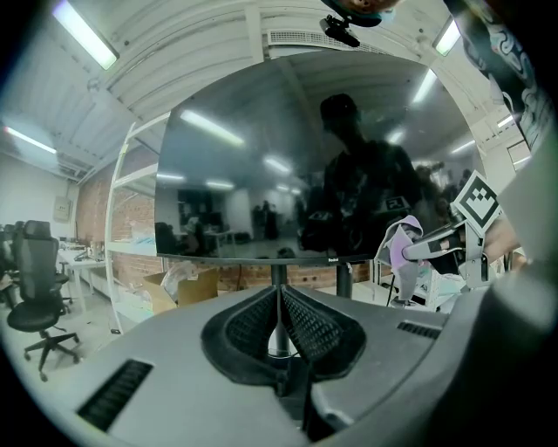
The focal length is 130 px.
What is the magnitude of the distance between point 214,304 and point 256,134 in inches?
15.41

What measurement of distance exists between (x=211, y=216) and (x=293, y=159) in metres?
0.274

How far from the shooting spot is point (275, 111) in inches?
12.49

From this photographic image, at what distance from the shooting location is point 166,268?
1.101 m

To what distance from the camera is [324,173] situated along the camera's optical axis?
281 mm

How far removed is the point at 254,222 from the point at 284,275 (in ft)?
0.743

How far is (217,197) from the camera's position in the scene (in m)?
0.354

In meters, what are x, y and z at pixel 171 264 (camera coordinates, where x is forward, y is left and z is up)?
(1.159, 1.159, -0.491)

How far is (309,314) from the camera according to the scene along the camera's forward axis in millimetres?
65

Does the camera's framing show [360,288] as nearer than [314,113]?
No

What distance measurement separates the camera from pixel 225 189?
0.348 meters

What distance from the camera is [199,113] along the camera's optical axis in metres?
0.392

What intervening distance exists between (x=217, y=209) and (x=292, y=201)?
0.694 ft

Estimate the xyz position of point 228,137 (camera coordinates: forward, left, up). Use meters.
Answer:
(0.352, 0.150, 0.251)

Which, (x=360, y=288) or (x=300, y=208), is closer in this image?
(x=300, y=208)

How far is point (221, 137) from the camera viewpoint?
35.9 cm

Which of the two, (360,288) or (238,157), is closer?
(238,157)

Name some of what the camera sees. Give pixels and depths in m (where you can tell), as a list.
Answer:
- cardboard box [183,285]: 0.515 m
- screen [296,165]: 0.300 m
- cloth [404,277]
